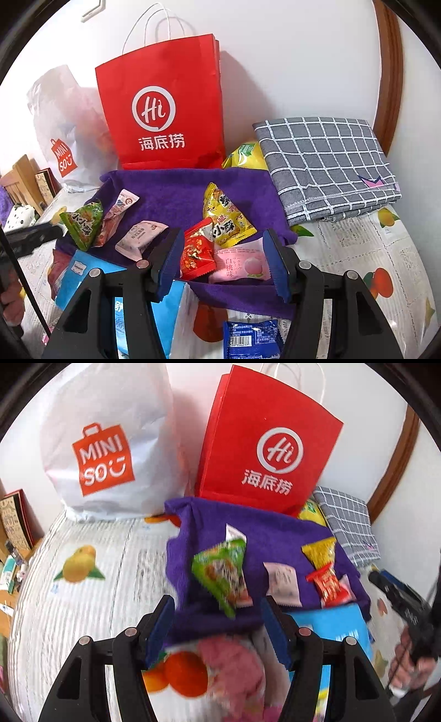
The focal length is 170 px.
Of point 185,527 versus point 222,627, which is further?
point 185,527

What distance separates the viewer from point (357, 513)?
41.9 centimetres

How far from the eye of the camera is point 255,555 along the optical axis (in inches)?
10.54

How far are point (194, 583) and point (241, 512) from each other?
17.7 centimetres

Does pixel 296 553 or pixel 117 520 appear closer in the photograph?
pixel 117 520

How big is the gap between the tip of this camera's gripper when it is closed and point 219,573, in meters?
0.032

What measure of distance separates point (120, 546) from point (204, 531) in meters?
0.132

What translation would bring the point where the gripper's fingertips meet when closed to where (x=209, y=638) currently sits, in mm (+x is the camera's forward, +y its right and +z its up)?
(7, -7, -39)

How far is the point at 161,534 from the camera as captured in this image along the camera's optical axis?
0.818 ft

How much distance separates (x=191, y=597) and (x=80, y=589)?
0.144 meters

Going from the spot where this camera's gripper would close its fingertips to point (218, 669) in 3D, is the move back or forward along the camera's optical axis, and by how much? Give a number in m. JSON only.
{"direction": "back", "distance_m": 0.022}

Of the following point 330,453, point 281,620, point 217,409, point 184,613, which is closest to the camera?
point 281,620

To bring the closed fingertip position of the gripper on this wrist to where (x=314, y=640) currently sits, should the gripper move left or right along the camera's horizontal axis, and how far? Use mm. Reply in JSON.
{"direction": "right", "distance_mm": 46}

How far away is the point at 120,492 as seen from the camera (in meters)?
0.201

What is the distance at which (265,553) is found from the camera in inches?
10.86

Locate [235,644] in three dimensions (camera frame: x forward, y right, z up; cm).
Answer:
(13.2, 1.5, -7.7)

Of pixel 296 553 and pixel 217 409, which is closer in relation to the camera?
pixel 217 409

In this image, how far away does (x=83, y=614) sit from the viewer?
0.456 feet

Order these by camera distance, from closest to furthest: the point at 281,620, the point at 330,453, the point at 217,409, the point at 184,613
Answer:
1. the point at 281,620
2. the point at 184,613
3. the point at 217,409
4. the point at 330,453

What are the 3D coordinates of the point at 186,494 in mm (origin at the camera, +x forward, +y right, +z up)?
(292, -57, 111)

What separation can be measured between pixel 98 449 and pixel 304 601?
36.5cm

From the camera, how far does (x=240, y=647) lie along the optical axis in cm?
12.7

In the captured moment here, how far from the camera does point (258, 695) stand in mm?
95

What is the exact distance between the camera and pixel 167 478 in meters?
0.227

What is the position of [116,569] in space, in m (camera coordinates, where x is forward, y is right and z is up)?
(0.190, -0.130, -0.019)

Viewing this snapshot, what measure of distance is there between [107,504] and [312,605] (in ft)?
1.153

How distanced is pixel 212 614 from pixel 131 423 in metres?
0.231
